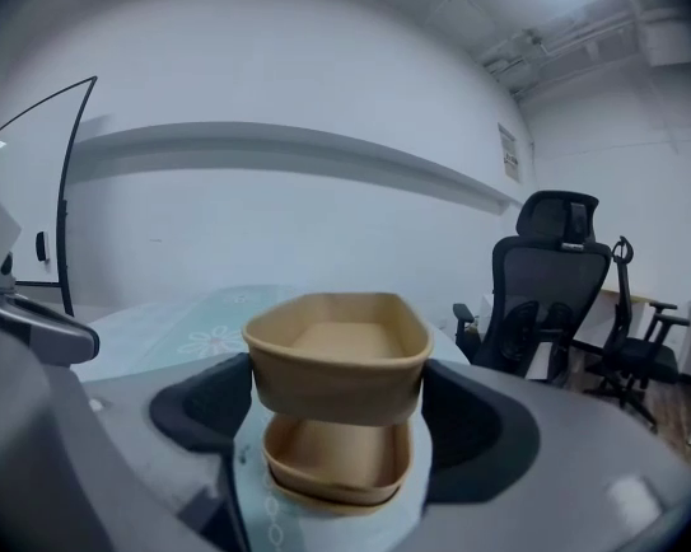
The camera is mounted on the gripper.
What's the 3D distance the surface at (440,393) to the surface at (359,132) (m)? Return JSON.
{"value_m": 1.065}
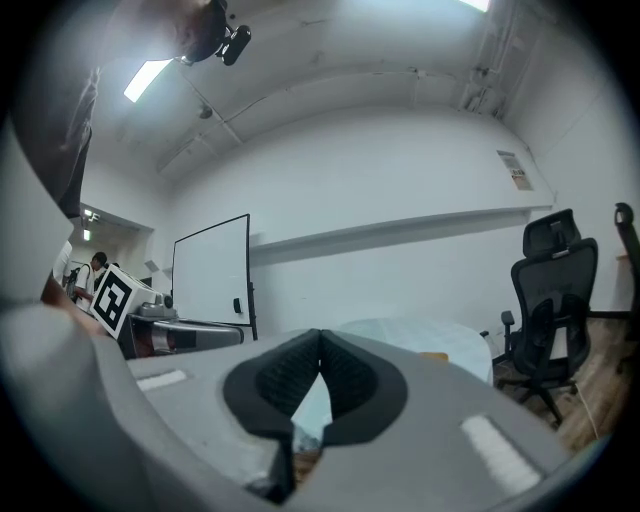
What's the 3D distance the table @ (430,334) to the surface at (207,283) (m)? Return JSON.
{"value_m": 1.677}
